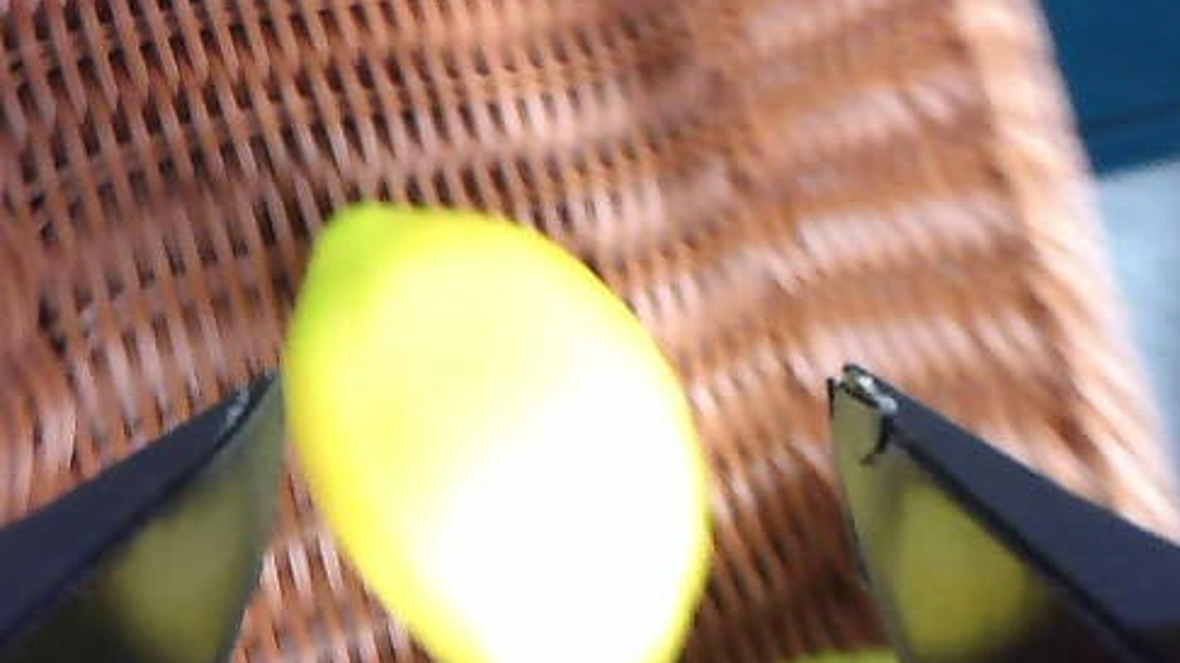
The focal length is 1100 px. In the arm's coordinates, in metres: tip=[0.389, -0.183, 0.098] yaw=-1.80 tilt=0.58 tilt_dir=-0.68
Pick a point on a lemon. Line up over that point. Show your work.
Lemon: pixel (498, 455)
Spot straight below the gripper: (515, 399)
Offset right in the image: about -0.002 m
Offset up in the image: about -0.008 m
Image right, in the arm's axes = (cos(yaw), sin(yaw)) = (cos(-1.80), sin(-1.80)) = (-0.227, -0.974)
Image up, in the arm's axes = (-sin(yaw), cos(yaw)) = (0.974, -0.227)
Move = offset right * image right + offset up * image up = -0.002 * (-0.227, -0.974) + (-0.008) * (0.974, -0.227) = (-0.007, 0.004) m
New position = tip + move = (0.389, -0.183) + (-0.007, 0.004) = (0.382, -0.179) m
Distance to move = sqrt((-0.007)^2 + 0.004^2) = 0.008 m
Lined up before moving (within 0.02 m)? 0.008 < 0.02, so yes
